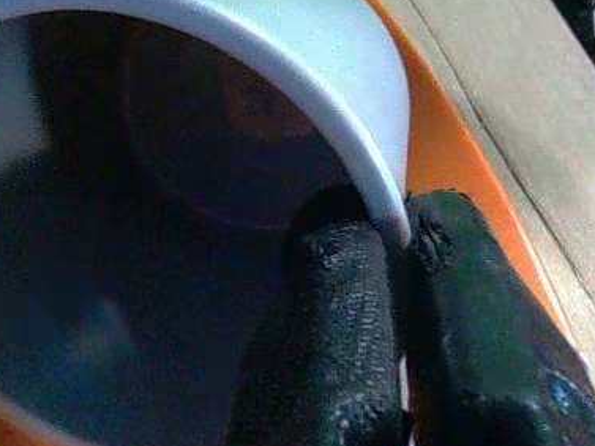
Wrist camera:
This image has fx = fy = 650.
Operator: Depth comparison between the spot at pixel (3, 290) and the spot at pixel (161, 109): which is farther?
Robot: The spot at pixel (161, 109) is farther.
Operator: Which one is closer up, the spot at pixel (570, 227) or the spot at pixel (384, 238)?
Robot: The closer one is the spot at pixel (384, 238).
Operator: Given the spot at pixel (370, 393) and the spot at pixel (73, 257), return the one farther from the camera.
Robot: The spot at pixel (73, 257) is farther.
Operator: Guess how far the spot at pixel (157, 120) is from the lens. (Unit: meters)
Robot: Close to 0.138 meters.
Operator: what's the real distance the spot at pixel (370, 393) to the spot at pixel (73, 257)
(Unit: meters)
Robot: About 0.072 meters, straight-line.
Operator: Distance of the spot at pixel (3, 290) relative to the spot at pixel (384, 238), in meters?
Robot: 0.057 meters or so.
